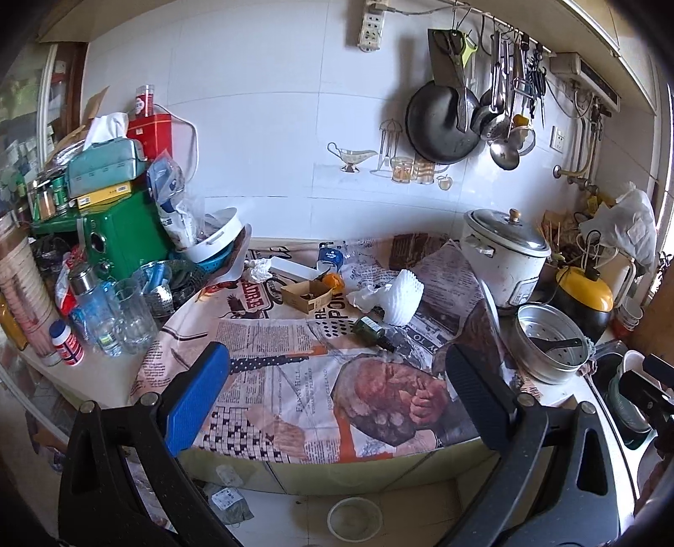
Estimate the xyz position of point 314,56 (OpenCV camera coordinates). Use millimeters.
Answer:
(-55, -520, 463)

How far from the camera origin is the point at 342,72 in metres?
0.492

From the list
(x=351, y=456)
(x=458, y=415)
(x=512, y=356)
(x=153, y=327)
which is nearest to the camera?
(x=351, y=456)

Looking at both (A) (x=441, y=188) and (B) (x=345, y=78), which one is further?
(A) (x=441, y=188)

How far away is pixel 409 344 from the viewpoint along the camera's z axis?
0.475m

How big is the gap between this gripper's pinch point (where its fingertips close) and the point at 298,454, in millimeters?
267

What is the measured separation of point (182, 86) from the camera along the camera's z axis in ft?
1.493

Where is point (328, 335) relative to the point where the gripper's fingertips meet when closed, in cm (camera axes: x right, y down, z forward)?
(-1.7, 8.4, 35.0)

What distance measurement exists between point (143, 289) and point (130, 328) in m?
0.091

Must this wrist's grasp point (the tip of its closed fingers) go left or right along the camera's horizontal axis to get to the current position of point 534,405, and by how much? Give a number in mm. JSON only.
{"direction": "right", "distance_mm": 66}

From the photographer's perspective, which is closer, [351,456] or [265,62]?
[351,456]

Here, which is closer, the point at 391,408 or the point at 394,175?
the point at 391,408

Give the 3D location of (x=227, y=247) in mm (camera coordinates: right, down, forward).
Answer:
(-275, -62, 608)

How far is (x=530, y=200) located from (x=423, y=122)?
0.511 meters

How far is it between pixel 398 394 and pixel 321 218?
49.3cm

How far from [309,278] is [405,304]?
24.1 cm

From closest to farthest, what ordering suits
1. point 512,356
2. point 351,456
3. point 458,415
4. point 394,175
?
1. point 351,456
2. point 458,415
3. point 512,356
4. point 394,175

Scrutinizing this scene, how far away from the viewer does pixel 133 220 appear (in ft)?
1.387

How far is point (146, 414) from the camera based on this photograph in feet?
0.190

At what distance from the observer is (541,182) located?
0.653m

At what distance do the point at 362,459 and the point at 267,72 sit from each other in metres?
0.798

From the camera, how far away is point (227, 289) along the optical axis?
56.8 centimetres

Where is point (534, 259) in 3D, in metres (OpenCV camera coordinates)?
(0.431, -0.028, 0.450)

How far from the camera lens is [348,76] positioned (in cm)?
49.9

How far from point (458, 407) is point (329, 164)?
1.987 ft

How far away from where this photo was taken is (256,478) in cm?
47.9

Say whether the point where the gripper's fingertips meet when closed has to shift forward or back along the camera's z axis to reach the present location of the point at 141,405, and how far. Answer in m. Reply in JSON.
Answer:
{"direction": "back", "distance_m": 0.070}
